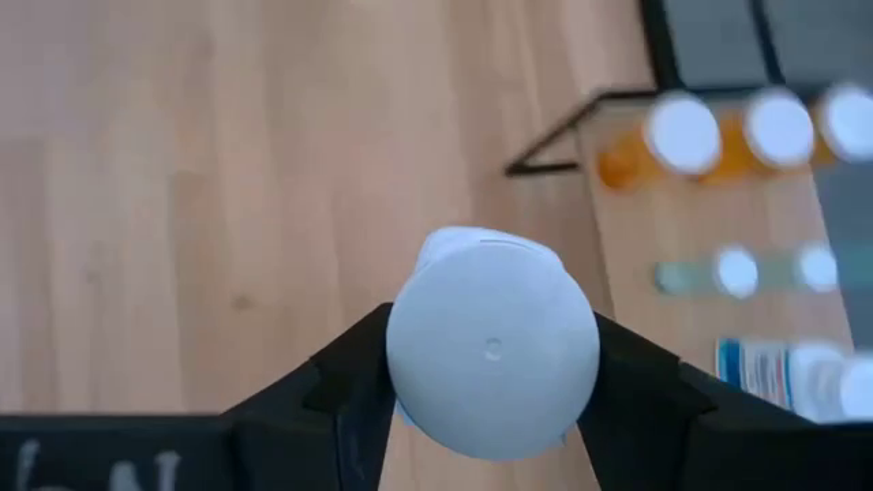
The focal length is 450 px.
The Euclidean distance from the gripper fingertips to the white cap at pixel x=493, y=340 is three centimetres.
